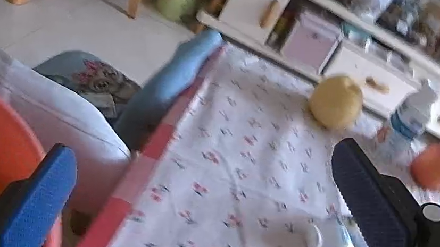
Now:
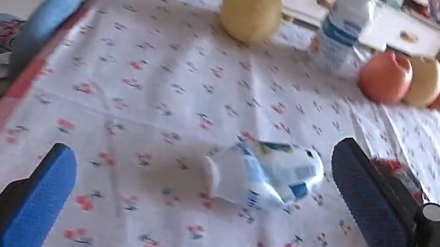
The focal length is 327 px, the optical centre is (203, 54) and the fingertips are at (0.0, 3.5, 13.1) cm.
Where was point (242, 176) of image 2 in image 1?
[338, 241]
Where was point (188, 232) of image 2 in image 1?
out of view
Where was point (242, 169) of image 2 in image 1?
[338, 236]
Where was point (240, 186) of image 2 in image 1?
out of view
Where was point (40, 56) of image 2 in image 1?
[168, 120]
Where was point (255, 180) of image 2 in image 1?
[346, 244]
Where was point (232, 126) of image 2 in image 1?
[322, 200]
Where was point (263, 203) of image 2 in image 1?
out of view
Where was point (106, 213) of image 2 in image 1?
out of view
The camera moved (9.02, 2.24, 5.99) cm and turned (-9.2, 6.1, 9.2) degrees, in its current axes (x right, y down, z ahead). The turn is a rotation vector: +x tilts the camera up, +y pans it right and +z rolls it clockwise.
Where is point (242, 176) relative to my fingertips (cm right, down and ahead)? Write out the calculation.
Match in image 1: (338, 241)
Lens distortion: too large to triangulate
Depth ≈ 22.0 cm
Right of the camera ≈ 2.8 cm
Down from the camera ≈ 8.7 cm
From the fingertips = (right, down, depth) - fingertips = (2.8, 8.7, 22.0) - (0.0, 3.5, 13.1) = (2.8, 5.2, 8.9) cm
Is that point where the fingertips would close? no
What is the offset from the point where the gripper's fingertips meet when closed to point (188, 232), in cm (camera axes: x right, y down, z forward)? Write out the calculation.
Match in image 1: out of view, so can't triangulate
Depth ≈ 19.7 cm
Right of the camera ≈ -1.0 cm
Down from the camera ≈ 12.1 cm
From the fingertips = (right, down, depth) - fingertips = (-1.0, 12.1, 19.7) - (0.0, 3.5, 13.1) = (-1.0, 8.6, 6.6) cm
Is that point where the fingertips would close? no
